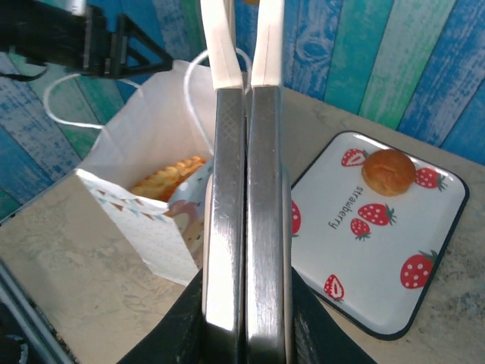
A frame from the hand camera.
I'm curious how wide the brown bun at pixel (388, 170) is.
about 8.9 cm
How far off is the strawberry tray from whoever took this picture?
about 49.3 cm
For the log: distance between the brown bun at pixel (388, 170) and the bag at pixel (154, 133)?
about 40.7 cm
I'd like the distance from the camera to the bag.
about 40.8 cm
